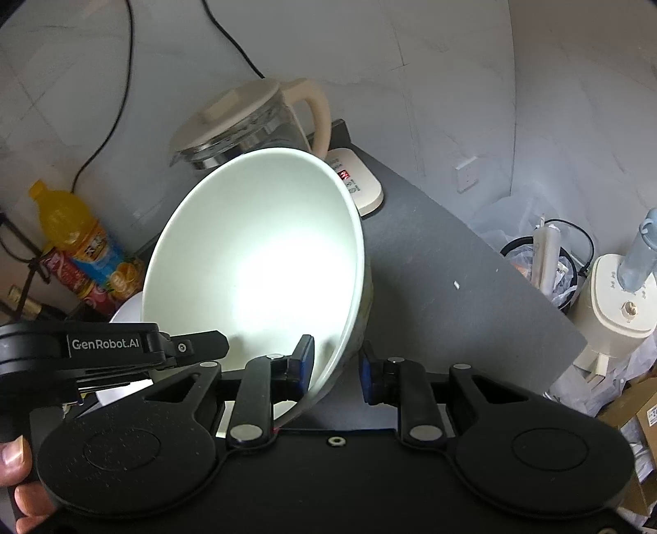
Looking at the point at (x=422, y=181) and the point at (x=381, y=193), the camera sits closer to the point at (x=381, y=193).
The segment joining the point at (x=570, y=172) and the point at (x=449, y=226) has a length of 59 cm.
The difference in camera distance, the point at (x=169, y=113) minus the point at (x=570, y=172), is -22 cm.
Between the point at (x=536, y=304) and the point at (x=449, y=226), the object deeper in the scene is the point at (x=449, y=226).
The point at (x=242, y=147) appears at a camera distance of 30 cm.
